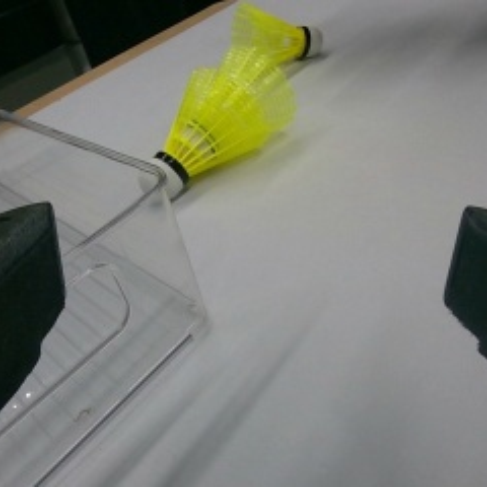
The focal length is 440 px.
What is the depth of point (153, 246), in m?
0.15
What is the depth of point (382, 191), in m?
0.25
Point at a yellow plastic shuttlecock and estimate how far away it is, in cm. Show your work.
Location: (291, 43)
Edges: (234, 22), (316, 52)
Span in pixels = sqrt((316 - 234)^2 + (52 - 22)^2) = 87 px
Physical span ≈ 7.9 cm
Distance = focal length * physical span / span in pixels = 440 * 7.9 / 87 = 40.0 cm
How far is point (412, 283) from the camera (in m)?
0.20
